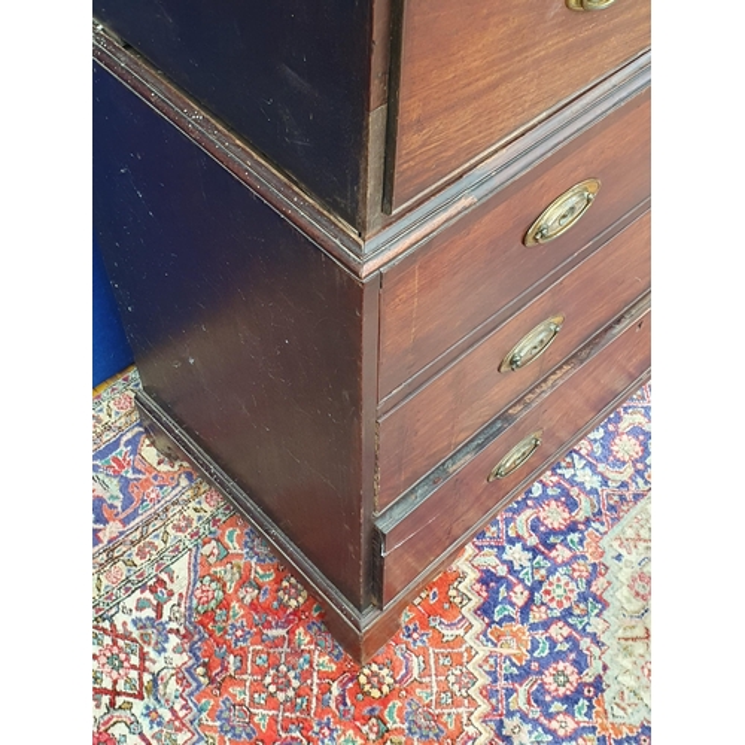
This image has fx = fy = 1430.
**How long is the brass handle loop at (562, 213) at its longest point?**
0.09 metres.

